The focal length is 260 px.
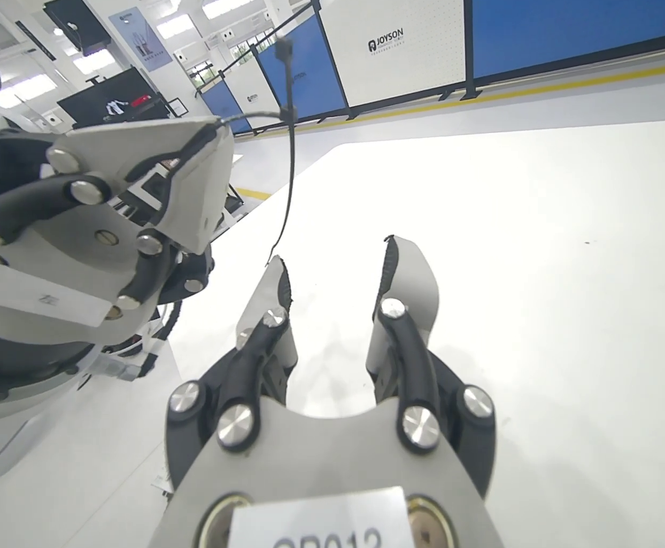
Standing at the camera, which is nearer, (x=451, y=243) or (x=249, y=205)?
(x=451, y=243)

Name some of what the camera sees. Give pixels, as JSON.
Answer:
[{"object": "thin black zip tie", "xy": [292, 163]}]

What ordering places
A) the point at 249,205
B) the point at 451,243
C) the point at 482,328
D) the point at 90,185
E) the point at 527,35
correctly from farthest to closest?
the point at 249,205 → the point at 527,35 → the point at 451,243 → the point at 482,328 → the point at 90,185

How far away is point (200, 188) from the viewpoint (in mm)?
82

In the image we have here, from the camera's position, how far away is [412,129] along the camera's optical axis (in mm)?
1841

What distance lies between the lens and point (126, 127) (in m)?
0.080

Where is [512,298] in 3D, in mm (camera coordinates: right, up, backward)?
(160, -20, -211)

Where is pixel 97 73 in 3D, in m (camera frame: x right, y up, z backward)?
(-3.680, 3.156, -3.610)

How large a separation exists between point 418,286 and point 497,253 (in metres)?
0.203

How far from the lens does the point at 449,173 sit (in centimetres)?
35.6

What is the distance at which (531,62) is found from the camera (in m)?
1.488

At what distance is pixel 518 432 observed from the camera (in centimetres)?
15.7

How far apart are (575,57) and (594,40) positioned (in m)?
0.101

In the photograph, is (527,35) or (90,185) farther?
(527,35)

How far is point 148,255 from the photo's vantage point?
94 millimetres

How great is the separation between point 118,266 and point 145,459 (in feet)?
4.221

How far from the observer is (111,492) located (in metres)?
0.959

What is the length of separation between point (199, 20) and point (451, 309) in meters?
5.758
